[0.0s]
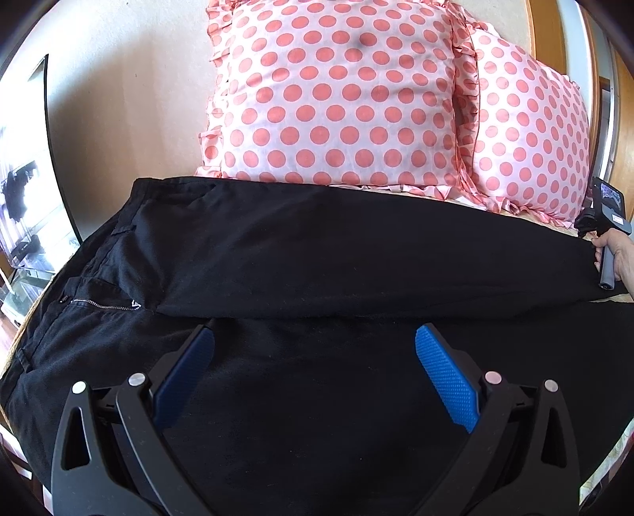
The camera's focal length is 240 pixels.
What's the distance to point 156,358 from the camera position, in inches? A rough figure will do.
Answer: approximately 5 inches
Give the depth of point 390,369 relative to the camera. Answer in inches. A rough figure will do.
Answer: approximately 5 inches
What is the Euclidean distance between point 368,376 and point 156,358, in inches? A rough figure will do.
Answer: approximately 5 inches
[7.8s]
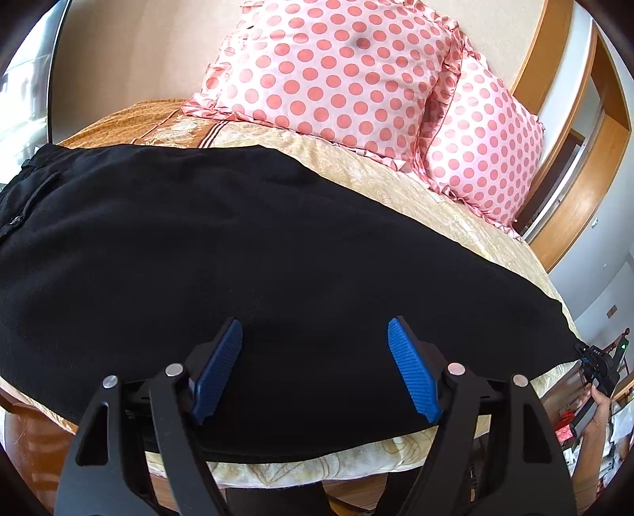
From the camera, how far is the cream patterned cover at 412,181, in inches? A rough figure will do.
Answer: approximately 17 inches
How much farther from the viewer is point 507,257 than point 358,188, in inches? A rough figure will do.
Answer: approximately 4 inches
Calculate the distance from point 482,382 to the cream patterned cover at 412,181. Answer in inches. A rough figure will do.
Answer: approximately 18 inches
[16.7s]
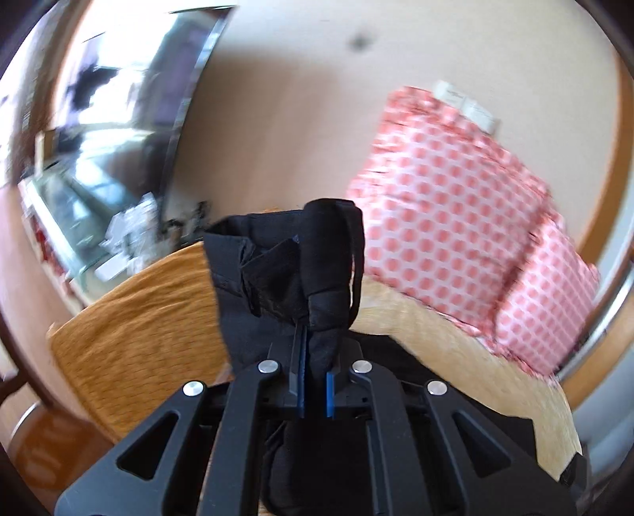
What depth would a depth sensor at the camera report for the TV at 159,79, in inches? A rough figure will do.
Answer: approximately 16 inches
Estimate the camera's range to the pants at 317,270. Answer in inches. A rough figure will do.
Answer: approximately 4 inches
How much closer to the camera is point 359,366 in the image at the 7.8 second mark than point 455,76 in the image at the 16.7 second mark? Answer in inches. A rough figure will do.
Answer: 11 inches
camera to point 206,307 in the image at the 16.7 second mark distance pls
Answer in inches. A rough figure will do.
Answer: approximately 11 inches
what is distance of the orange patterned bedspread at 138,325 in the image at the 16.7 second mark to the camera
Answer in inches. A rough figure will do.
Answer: approximately 8 inches
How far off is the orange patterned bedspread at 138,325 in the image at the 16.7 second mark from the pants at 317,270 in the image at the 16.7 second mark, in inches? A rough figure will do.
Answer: approximately 9 inches
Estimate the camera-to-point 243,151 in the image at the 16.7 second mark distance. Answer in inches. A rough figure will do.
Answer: approximately 26 inches
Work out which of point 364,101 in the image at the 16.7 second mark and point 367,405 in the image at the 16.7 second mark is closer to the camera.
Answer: point 367,405 in the image at the 16.7 second mark
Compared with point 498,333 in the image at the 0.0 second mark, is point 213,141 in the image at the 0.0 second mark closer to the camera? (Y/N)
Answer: N
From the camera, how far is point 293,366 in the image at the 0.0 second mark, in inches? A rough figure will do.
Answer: approximately 5 inches
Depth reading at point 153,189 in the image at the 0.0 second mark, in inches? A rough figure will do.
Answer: approximately 13 inches
